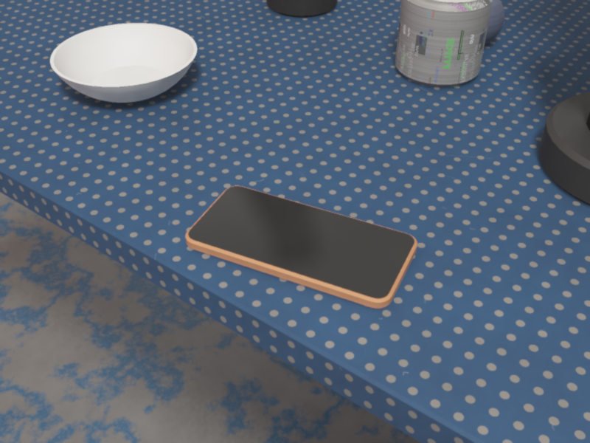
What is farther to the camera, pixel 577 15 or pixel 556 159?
pixel 577 15

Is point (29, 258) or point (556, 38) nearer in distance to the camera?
point (556, 38)

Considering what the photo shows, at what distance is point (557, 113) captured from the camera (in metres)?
0.556

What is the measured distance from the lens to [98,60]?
26.76 inches

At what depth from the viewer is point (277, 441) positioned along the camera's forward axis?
3.992ft

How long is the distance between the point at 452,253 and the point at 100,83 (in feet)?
1.242

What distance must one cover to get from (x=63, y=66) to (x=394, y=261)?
0.377 metres

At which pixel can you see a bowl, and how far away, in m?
(125,60), 0.689 m

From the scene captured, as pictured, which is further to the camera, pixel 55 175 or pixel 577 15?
pixel 577 15

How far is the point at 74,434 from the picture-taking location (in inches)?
48.28

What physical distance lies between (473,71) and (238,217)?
30.3cm

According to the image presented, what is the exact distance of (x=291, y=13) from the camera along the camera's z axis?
30.96 inches

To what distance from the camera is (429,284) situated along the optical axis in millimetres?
453

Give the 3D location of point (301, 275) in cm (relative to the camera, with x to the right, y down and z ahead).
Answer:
(0.4, 3.5, 44.8)

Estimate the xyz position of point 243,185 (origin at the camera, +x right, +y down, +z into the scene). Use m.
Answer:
(-0.041, -0.028, 0.538)

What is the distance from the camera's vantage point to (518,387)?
0.389 metres

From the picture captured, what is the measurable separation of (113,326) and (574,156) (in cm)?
111.6

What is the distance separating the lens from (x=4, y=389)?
51.25 inches
